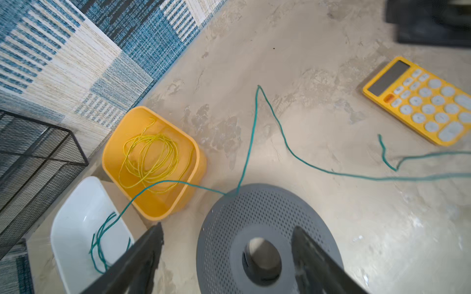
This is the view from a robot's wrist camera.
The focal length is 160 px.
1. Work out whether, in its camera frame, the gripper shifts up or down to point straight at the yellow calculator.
Up
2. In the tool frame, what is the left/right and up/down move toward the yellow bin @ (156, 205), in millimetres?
147 millimeters to the left, 186 millimeters down
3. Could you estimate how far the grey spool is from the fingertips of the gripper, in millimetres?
170 millimeters
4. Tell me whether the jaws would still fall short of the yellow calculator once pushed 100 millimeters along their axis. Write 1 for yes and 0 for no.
1
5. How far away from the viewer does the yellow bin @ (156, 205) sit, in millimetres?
355 millimeters
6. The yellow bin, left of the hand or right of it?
Left
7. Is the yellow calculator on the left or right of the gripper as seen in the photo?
Right
